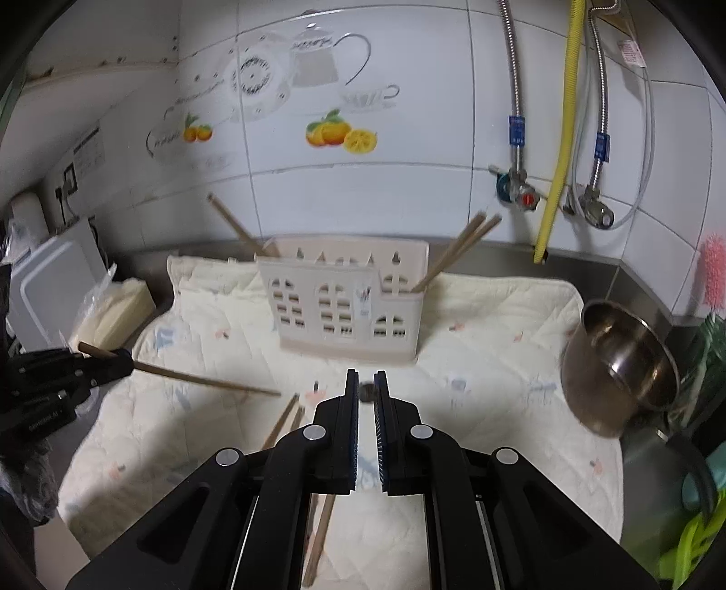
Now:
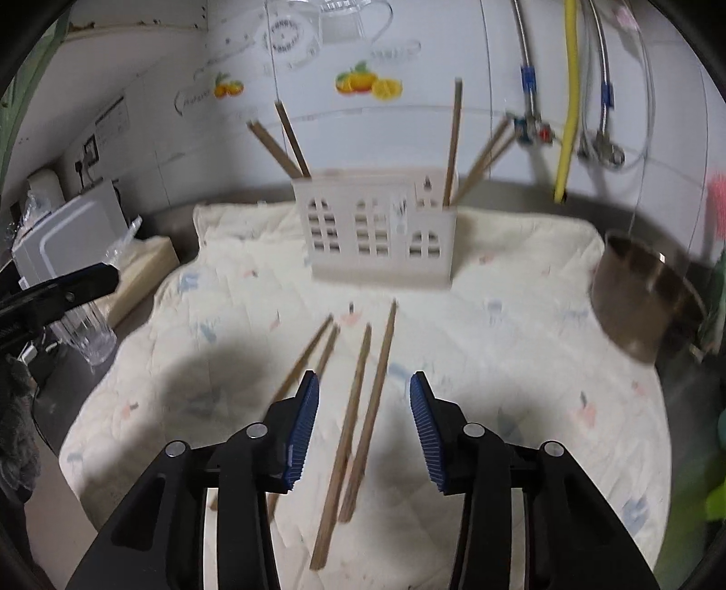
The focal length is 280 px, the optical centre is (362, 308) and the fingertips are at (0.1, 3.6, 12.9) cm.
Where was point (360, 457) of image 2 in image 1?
[320, 535]
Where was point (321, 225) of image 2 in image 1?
[286, 302]
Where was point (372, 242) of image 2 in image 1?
[336, 323]
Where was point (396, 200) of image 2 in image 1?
[360, 287]
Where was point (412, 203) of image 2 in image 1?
[377, 290]
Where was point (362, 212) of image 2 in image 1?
[326, 296]
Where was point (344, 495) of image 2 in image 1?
[307, 566]
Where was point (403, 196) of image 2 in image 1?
[367, 284]
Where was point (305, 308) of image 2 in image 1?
[273, 381]
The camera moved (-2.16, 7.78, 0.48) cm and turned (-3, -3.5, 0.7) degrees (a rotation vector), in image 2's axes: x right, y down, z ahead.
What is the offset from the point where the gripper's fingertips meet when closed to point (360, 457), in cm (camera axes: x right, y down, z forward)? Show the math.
Match in image 1: (320, 535)
Lens distortion: too large to triangulate
Depth ~ 19.2 cm
Right of the camera ~ -0.1 cm
Down from the camera ~ 11.4 cm
Offset = (right, down, depth) - fingertips = (-0.1, 11.4, 19.2) - (0.1, 3.6, 12.9) = (-0.2, 7.8, 6.3) cm
Would the fingertips close on that exact spot? no
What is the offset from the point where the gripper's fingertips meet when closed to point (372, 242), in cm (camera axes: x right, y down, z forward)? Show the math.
Match in image 1: (336, 323)
Lens distortion: small
Without the rotation = (336, 323) rotated by (3, 3.5, -0.7) degrees = (353, 309)
Shift in y = 309 - 242 = 67 px
Pixels from centre = 309 - 308 = 1 px
Depth = (focal length * move down - pixels from centre * move ahead) / shift = (280 * 7.78 - 1 * 0.48) / 67 = (2178.4 - 0.48) / 67 = 2177.92 / 67 = 32.5 cm
Right of the camera = (x - centre x) * depth / focal length = (372 - 362) * 32.5 / 280 = 1.2 cm
Down from the camera = (y - centre y) * depth / focal length = (242 - 308) * 32.5 / 280 = -7.7 cm
Offset = (right, down, depth) - fingertips = (1.2, -7.7, 32.5) - (0.1, 3.6, 12.9) = (1.1, -11.3, 19.6) cm
Would the fingertips close on that exact spot? no
